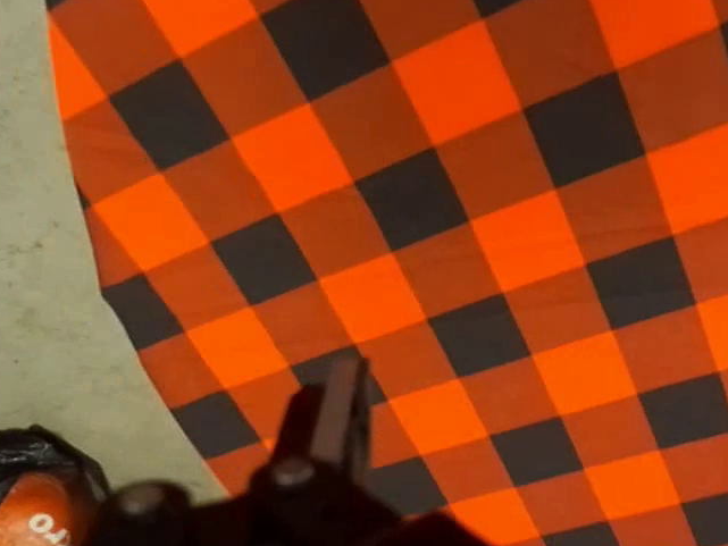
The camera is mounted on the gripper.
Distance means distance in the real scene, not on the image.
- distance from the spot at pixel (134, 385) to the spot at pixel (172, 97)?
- approximately 126.3 cm
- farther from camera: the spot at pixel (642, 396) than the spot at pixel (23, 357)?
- no
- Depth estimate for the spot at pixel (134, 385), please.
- approximately 156.9 cm
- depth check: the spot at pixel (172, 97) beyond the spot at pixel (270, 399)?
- no
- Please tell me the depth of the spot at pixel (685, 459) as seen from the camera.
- approximately 43.1 cm
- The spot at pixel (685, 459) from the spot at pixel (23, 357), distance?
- approximately 139.4 cm
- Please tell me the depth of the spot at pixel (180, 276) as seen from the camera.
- approximately 43.7 cm
